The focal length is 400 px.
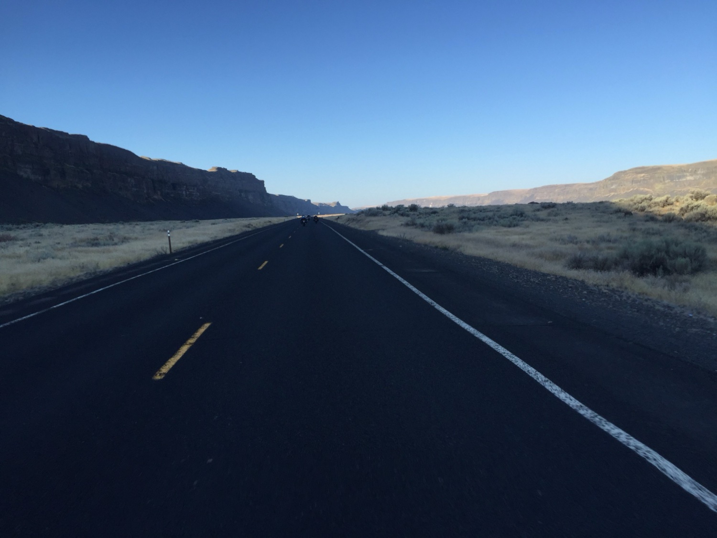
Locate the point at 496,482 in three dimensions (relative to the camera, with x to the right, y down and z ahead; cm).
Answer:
(101, 156, 296)

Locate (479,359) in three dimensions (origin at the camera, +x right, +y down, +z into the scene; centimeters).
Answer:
(162, 122, 541)

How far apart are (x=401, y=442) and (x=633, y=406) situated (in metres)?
2.50

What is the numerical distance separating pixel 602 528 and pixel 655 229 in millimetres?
28606

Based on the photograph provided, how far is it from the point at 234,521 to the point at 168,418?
5.78ft

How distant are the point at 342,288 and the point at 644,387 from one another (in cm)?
741

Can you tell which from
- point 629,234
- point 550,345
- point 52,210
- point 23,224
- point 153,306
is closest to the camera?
point 550,345

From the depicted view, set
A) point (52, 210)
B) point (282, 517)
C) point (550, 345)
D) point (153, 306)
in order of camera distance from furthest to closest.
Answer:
point (52, 210) > point (153, 306) > point (550, 345) > point (282, 517)

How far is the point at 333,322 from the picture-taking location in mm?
7488

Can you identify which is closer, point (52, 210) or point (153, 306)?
point (153, 306)

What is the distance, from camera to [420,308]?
332 inches

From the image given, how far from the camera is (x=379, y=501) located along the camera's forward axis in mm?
2752

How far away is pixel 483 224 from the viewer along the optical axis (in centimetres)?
3822

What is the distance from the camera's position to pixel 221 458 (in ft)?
10.9

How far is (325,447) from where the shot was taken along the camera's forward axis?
3414mm

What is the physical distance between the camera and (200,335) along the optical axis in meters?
6.78

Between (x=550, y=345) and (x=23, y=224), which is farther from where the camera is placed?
(x=23, y=224)

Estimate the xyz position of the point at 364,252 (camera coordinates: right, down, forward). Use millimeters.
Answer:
(320, -806, 20031)

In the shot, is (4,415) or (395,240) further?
(395,240)

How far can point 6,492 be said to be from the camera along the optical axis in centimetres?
298

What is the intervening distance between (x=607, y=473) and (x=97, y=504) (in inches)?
146

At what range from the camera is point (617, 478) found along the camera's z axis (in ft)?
9.77

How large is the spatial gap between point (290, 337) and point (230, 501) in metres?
3.85
